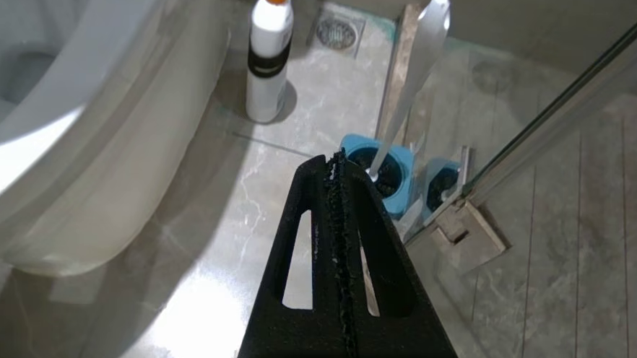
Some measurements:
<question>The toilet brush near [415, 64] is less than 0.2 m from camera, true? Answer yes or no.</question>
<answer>no</answer>
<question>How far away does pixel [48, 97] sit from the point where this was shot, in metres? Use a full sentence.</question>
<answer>The estimated depth of pixel [48, 97] from the camera is 0.338 m.</answer>
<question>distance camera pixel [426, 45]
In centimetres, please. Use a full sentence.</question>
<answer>The z-distance from the camera to pixel [426, 45] is 41.6 cm.</answer>
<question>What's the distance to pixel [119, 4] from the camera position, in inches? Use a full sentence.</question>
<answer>The distance from the camera to pixel [119, 4] is 15.1 in.</answer>
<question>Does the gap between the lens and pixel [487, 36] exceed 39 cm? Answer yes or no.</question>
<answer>yes</answer>
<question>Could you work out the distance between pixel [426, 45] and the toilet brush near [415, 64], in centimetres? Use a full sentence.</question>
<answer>Pixel [426, 45] and the toilet brush near [415, 64] sit about 2.8 cm from each other.</answer>
